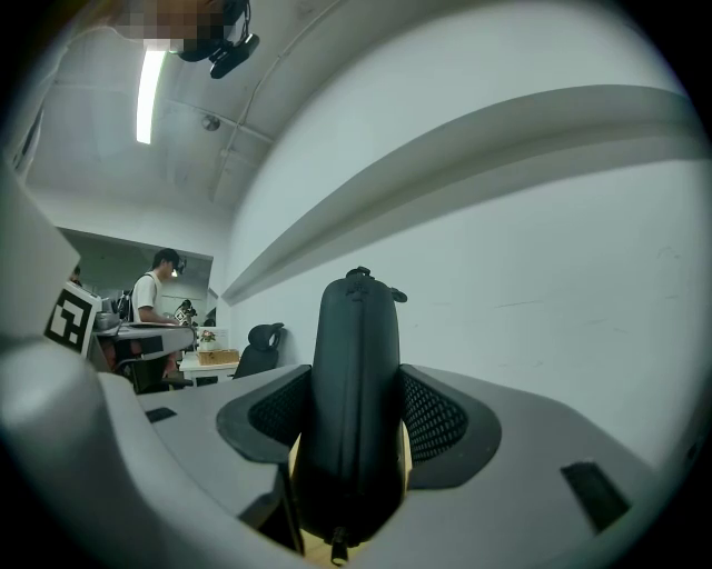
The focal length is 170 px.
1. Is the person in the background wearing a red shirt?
No, the person's shirt is white.
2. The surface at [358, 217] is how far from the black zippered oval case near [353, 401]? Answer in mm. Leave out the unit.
679
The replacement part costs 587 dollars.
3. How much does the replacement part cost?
587 dollars
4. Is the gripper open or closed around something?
The gripper's fingers are held apart, with an object between them.
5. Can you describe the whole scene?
A black zippered case sits upright between the two gripper fingers in the foreground, in a room with plain white walls. In the background on the left, a person in a white T-shirt and dark cap stands at a table, with dark chairs and a small table nearby. A bright strip light hangs from the ceiling.
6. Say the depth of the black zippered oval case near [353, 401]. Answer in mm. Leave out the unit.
86
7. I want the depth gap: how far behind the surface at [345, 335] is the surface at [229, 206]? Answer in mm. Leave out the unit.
2523
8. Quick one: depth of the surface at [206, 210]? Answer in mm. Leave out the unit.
2384
